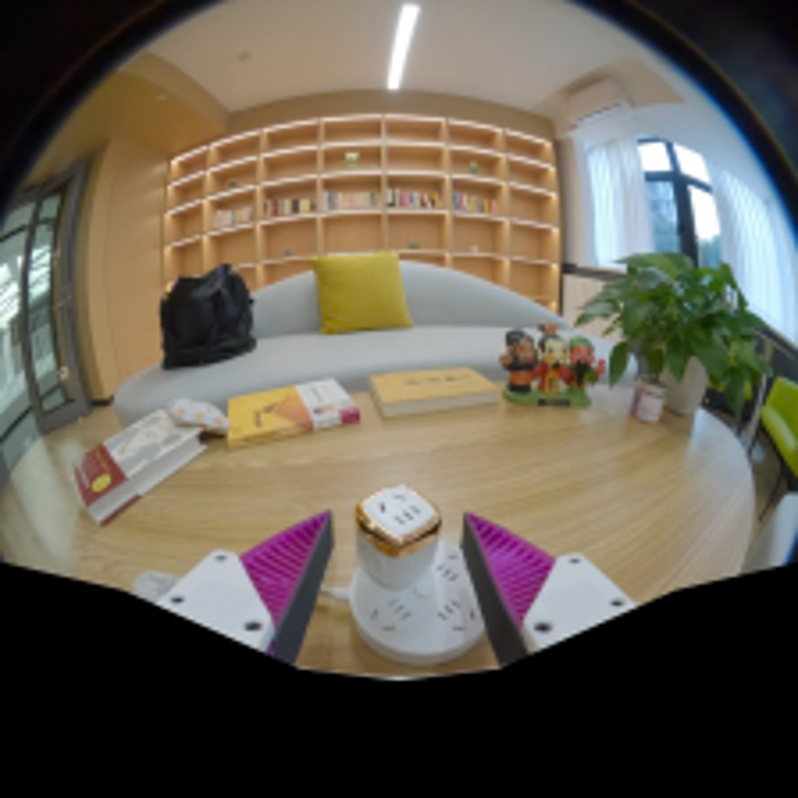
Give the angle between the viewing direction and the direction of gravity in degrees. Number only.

66

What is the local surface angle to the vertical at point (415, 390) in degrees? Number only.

87

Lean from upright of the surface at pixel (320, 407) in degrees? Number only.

89

